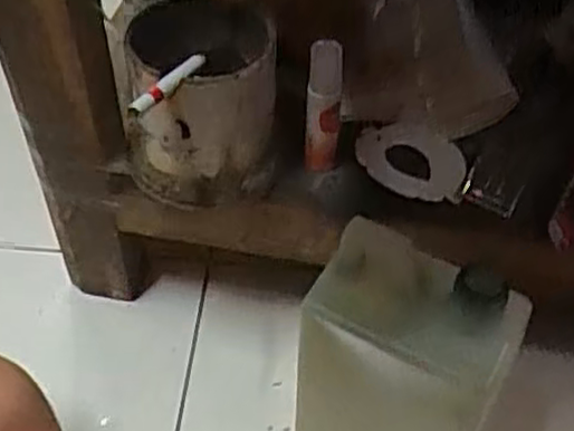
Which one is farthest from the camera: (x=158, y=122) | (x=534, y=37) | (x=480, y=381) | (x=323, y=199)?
(x=534, y=37)

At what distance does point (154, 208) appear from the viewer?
1.619 ft

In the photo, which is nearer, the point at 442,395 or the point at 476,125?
the point at 442,395

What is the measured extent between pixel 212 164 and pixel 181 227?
0.245 ft

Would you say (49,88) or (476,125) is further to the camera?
(476,125)

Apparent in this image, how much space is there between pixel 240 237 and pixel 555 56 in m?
0.258

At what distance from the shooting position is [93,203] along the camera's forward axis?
51.4cm

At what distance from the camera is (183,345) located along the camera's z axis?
1.838 feet

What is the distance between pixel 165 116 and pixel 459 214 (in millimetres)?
187

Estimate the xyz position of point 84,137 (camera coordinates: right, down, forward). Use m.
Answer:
(-0.124, -0.047, 0.486)

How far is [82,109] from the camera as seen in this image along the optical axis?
47.6 cm

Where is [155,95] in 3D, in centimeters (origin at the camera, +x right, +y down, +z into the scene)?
(-6.7, -6.1, 40.5)

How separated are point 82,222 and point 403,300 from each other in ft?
0.876

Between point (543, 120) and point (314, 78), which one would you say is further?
point (543, 120)

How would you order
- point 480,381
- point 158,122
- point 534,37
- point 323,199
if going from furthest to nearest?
point 534,37 > point 323,199 > point 158,122 > point 480,381

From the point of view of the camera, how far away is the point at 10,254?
626 mm

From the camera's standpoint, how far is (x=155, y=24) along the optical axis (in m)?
0.461

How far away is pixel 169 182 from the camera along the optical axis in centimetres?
46.5

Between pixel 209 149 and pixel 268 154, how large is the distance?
0.141 feet

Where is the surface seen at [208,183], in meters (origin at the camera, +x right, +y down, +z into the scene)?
(-0.045, -0.018, 0.452)

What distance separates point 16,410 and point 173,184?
149 mm

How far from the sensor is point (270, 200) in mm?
481

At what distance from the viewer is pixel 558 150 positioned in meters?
0.498
